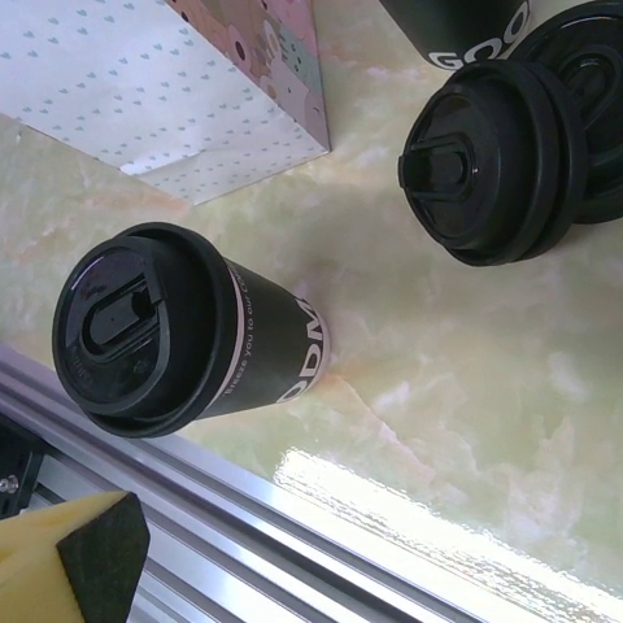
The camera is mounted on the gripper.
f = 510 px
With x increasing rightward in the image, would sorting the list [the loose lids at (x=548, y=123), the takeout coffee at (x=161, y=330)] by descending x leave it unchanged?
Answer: Yes.
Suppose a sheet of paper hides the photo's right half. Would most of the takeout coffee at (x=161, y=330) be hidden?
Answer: No.
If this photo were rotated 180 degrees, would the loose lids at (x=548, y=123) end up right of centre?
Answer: No.
